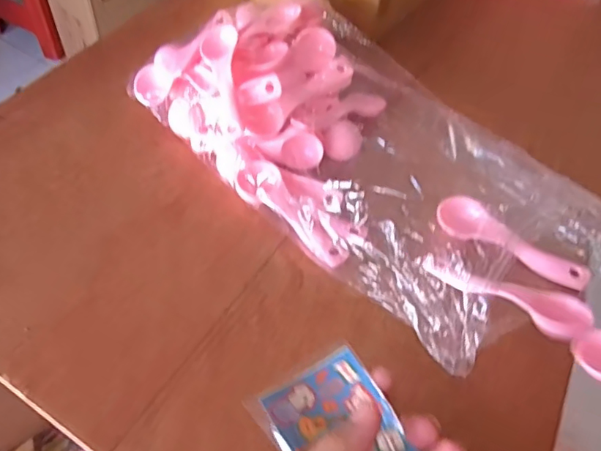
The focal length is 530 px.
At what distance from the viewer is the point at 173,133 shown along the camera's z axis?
0.479 meters

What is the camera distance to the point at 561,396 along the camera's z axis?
0.336 m

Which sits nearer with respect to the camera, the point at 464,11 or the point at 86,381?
the point at 86,381

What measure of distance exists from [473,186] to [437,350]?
0.197m

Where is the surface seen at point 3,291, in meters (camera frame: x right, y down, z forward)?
(-0.218, 0.048, 0.378)

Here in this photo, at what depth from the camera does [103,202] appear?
438mm

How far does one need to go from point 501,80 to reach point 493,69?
0.056 feet

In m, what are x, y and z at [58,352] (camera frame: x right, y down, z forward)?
(-0.161, 0.084, 0.343)

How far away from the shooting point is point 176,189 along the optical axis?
447 mm

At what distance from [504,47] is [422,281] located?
1.409 feet

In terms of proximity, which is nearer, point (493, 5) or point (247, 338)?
point (247, 338)

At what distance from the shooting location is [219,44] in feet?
1.474

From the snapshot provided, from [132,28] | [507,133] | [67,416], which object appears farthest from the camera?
[132,28]

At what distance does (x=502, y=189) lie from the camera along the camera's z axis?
1.448 ft

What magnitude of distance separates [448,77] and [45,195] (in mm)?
417

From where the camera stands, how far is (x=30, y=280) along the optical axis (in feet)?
1.256

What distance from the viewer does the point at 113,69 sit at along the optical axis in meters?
0.524

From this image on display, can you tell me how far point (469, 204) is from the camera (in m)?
0.419

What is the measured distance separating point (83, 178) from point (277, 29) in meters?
0.220

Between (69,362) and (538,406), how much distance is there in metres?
0.296

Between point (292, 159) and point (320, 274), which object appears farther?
point (292, 159)

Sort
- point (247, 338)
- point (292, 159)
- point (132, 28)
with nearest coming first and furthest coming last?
1. point (247, 338)
2. point (292, 159)
3. point (132, 28)

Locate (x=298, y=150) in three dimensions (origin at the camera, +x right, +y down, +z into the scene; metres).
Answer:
(-0.002, -0.064, 0.451)
